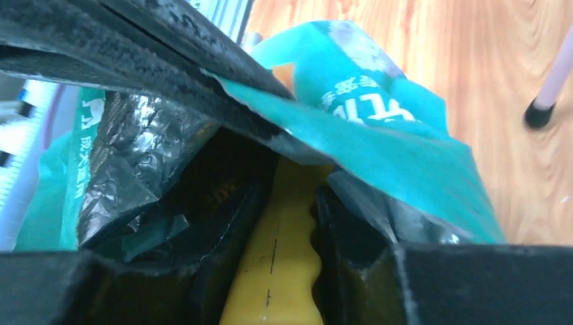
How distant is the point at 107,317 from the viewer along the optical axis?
1.26 inches

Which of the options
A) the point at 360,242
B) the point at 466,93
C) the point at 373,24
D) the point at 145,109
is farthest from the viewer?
the point at 373,24

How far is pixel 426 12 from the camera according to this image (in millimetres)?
398

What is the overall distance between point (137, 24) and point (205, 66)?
1.3cm

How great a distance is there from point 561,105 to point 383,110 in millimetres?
306

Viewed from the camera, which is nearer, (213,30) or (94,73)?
(213,30)

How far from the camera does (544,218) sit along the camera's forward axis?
11.12 inches

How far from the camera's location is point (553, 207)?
0.282 meters

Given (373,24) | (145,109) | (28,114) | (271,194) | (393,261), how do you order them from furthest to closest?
1. (28,114)
2. (373,24)
3. (271,194)
4. (145,109)
5. (393,261)

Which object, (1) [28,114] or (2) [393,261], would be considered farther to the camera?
(1) [28,114]

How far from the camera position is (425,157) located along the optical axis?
0.278 ft

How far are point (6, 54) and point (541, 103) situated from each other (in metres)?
0.349

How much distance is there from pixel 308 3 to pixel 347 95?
443mm

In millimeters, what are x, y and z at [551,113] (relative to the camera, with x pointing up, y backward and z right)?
(42, -289, 230)

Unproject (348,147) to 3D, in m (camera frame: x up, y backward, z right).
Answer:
(0.003, -0.068, 0.012)

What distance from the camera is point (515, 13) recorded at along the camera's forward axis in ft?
1.142

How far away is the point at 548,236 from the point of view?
27.7cm

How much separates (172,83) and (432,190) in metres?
0.060

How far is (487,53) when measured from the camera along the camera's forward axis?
349mm

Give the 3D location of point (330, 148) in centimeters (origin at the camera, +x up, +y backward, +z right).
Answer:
(0.3, -6.5, 0.8)

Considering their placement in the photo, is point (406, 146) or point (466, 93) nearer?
point (406, 146)

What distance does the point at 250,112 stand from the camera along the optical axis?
0.071 meters
